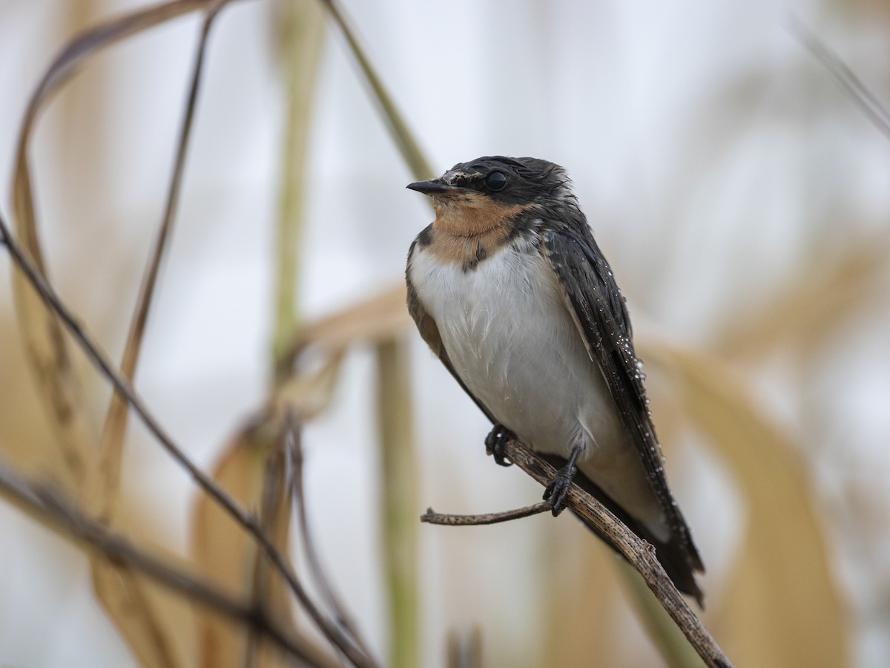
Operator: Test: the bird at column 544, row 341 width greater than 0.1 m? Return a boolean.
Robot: False
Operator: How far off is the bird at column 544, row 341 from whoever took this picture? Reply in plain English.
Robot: 0.406 m or so.
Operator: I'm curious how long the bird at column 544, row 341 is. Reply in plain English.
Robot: About 0.138 m.
